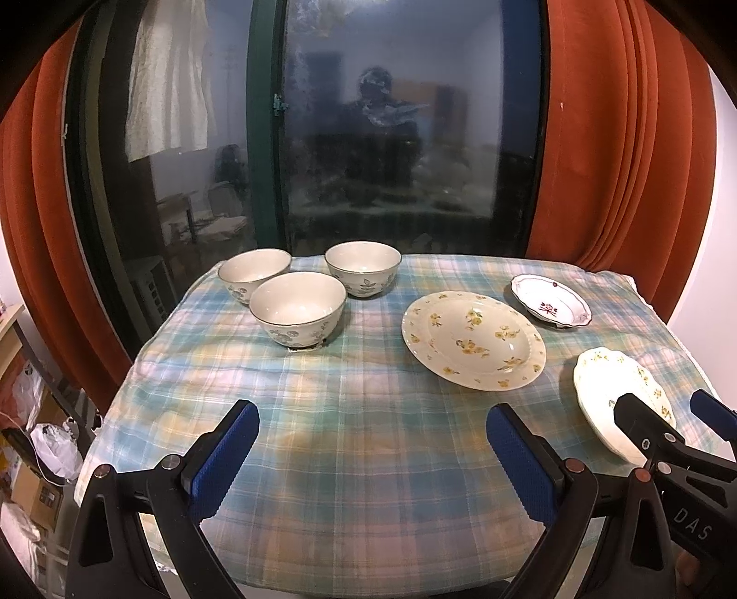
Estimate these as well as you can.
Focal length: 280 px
(1) Check whether the distance from the camera to the point at (x=249, y=116) is below 10 inches.
Solution: No
(2) Need to know the nearer one: the point at (x=333, y=340) or the point at (x=242, y=381).
Solution: The point at (x=242, y=381)
(3) Where along the depth axis is the point at (x=359, y=520), counting from the camera?
Solution: 7.9 inches
(4) Need to know how much deeper the point at (x=173, y=202) is than the point at (x=404, y=152).
Solution: 5.3 inches
(5) what is distance between the point at (x=440, y=335) and the point at (x=359, y=520)
Solution: 10.5 inches
(6) Please estimate how far the point at (x=242, y=381) lies from the point at (x=333, y=340).
Solution: 5.3 inches
(7) Give the depth of the point at (x=440, y=335) relative to the camera.
Solution: 15.4 inches
